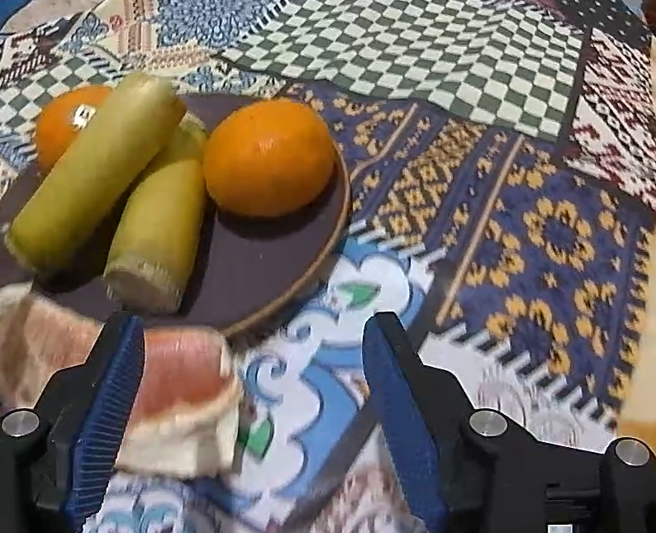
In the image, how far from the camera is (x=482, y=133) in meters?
0.29

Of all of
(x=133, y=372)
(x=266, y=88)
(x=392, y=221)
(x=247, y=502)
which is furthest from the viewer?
(x=266, y=88)

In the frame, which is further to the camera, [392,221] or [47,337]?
[392,221]

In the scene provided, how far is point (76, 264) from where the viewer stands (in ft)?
0.76

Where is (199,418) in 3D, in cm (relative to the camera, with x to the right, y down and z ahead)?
(-4.1, 5.2, 16.3)

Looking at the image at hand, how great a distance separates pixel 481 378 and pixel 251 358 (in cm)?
9.0

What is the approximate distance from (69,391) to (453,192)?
0.21 m

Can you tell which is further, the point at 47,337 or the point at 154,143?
the point at 154,143

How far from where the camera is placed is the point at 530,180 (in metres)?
0.25

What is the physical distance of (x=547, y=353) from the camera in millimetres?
198

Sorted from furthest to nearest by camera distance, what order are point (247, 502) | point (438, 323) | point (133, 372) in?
point (438, 323) > point (247, 502) > point (133, 372)

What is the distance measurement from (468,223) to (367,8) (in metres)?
0.26

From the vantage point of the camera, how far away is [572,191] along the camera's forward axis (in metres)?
0.25

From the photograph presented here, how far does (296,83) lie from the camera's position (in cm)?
34.9

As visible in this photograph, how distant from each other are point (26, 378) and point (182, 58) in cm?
30.2

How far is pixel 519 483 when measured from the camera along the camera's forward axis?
0.07 metres

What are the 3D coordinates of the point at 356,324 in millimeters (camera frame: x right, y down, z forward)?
(12, 23, 207)

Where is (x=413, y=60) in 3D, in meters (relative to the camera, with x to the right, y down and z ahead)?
(0.066, -0.148, 0.350)

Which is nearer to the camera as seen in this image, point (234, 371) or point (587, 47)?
point (234, 371)

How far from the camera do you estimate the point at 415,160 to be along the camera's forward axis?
0.865 ft

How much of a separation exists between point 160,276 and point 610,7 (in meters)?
0.50

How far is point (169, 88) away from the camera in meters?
0.21

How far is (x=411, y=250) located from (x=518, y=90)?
0.546 feet
